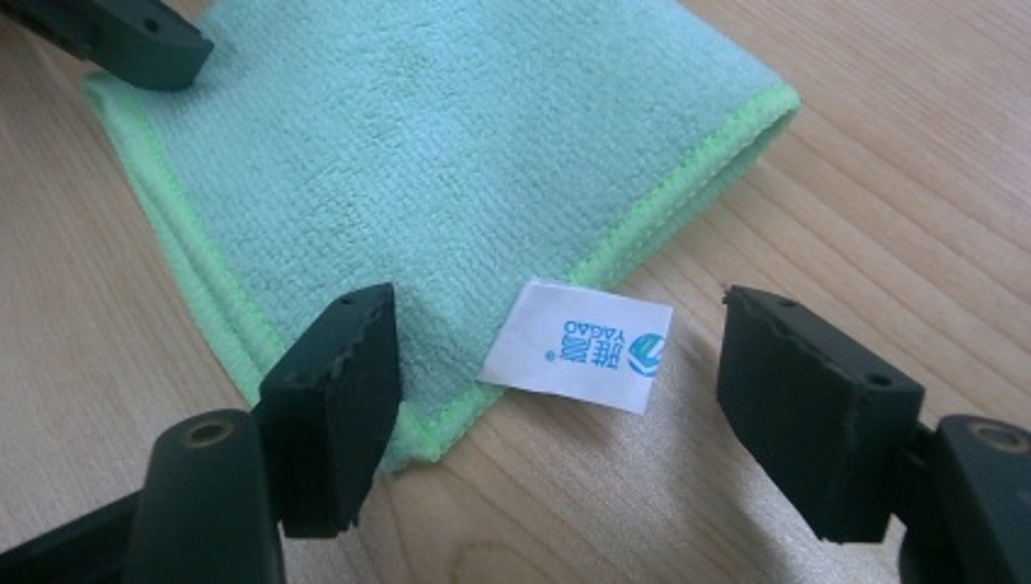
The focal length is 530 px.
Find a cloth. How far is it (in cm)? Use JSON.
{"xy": [455, 147], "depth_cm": 10.3}
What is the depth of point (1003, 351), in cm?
10.9
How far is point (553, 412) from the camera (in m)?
0.108
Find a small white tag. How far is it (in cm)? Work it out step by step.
Location: (582, 337)
Endpoints: (502, 328), (660, 361)
Span in pixels = √((660 − 502)² + (361 − 328)²) = 161 px
Real span ≈ 2.6 cm
Distance from the camera = focal length × real span / span in pixels = 530 × 2.6 / 161 = 8.6 cm
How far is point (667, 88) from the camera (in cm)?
9.6
